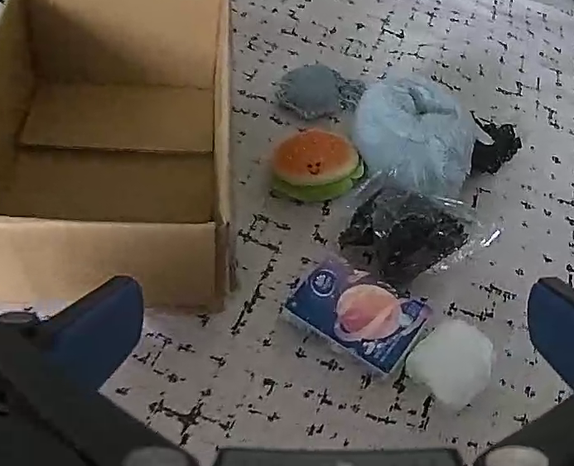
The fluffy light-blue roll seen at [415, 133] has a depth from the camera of thirty-seven centimetres.
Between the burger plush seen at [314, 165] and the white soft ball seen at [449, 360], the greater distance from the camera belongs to the burger plush.
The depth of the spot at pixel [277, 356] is thirty-four centimetres.
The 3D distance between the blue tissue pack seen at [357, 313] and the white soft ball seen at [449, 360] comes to six centimetres.
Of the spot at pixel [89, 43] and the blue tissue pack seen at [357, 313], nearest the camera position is the blue tissue pack seen at [357, 313].
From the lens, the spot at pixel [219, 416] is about thirty-two centimetres away.
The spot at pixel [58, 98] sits forty-two centimetres from the camera.
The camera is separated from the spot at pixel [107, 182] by thirty-nine centimetres.
